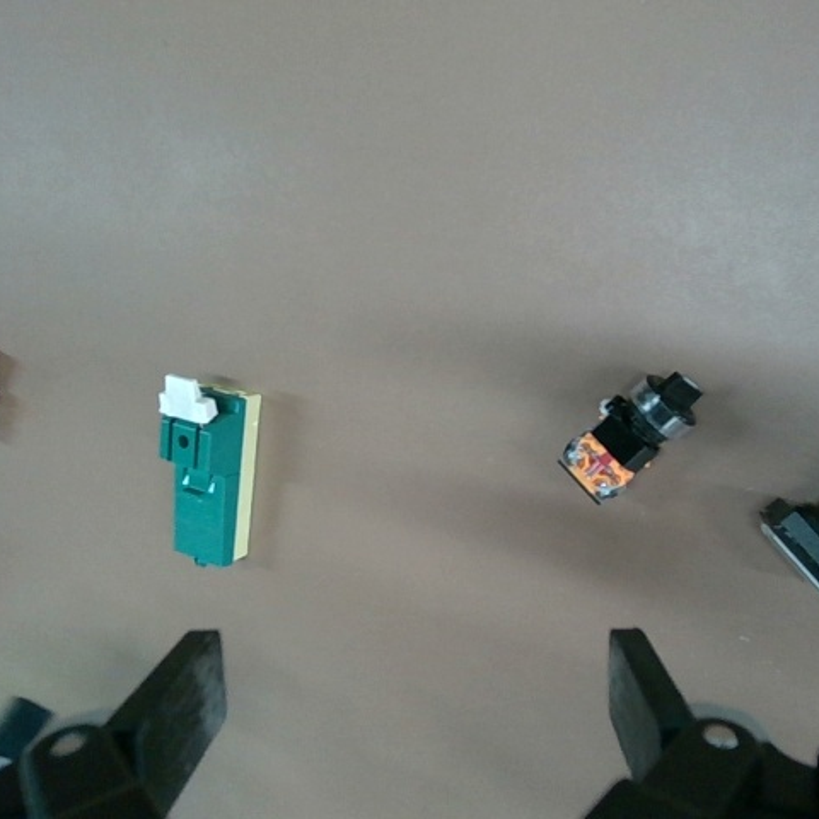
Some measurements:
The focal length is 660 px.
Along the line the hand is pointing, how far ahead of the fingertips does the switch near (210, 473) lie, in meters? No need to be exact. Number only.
0.27

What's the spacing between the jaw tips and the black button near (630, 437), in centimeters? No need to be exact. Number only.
21

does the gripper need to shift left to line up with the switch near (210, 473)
yes

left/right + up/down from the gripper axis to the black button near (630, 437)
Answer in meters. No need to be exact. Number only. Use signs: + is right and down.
(0.10, -0.03)

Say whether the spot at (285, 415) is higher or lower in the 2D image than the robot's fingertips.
higher

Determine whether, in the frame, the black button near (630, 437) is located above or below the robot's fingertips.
above

